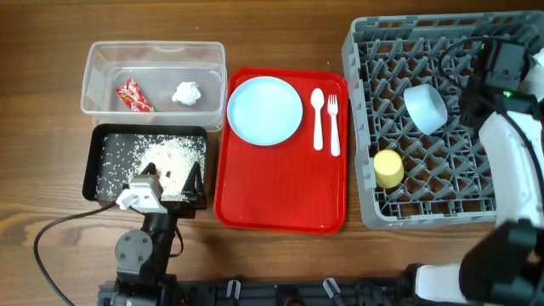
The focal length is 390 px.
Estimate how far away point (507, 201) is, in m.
0.460
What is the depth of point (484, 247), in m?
0.449
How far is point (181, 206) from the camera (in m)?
0.672
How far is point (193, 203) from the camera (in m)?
0.702
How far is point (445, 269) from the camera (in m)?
0.589
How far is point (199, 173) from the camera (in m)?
0.732
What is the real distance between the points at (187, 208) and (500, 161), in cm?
50.5
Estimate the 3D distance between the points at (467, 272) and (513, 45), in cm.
33.9
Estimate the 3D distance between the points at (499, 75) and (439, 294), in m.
0.344
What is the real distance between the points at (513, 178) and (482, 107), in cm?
13.2
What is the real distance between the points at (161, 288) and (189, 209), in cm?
14.3
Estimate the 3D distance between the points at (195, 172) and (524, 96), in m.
0.536
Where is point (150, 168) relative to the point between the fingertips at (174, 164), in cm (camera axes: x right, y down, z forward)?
-4.9, 0.8, 0.4
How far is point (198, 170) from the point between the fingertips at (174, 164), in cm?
5.4
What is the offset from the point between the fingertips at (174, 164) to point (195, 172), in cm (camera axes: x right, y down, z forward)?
4.7, 1.3, -3.3
